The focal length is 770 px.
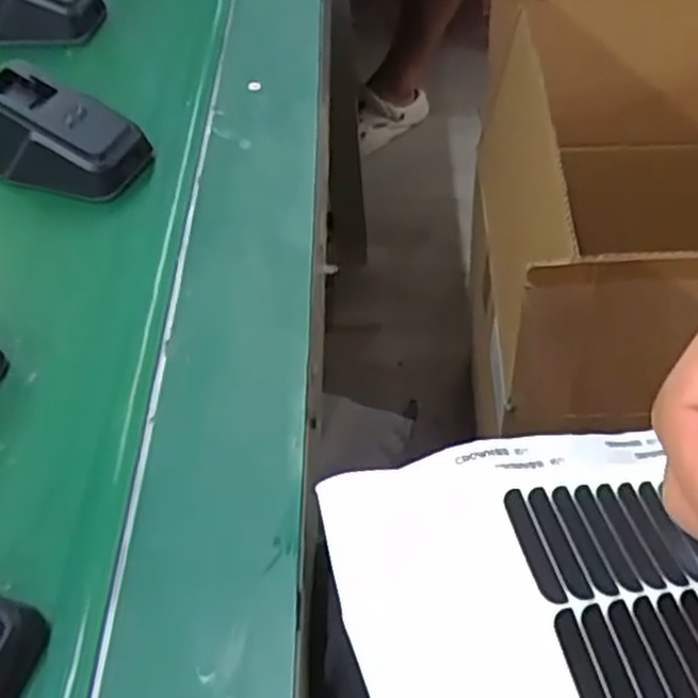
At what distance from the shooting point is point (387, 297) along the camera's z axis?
3.973 ft

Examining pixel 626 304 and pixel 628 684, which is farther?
pixel 626 304

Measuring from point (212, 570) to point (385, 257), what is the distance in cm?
106.3

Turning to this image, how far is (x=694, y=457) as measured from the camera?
0.14 metres

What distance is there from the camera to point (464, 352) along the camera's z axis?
44.38 inches

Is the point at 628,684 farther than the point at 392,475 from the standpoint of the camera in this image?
No

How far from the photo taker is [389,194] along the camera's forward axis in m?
1.35

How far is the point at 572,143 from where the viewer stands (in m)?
0.86

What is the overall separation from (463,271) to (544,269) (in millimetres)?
787

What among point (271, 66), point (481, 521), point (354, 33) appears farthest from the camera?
point (354, 33)

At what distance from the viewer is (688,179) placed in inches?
33.19

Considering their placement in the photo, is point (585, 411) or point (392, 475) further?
point (585, 411)

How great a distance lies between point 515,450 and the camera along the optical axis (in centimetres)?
26.6

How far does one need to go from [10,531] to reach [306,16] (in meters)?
0.31

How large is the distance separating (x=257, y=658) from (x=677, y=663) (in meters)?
0.12

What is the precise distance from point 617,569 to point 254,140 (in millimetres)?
241

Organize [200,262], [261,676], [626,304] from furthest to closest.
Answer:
[626,304] → [200,262] → [261,676]

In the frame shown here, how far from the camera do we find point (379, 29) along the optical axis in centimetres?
137.8

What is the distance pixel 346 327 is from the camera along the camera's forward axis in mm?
1158

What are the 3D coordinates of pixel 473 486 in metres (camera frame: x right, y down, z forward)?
(0.040, 0.044, 0.248)

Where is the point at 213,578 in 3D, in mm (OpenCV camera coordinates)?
(-38, 65, 228)

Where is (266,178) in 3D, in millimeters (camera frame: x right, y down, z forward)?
(-36, -76, 343)

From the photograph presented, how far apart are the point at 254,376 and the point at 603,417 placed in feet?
1.50
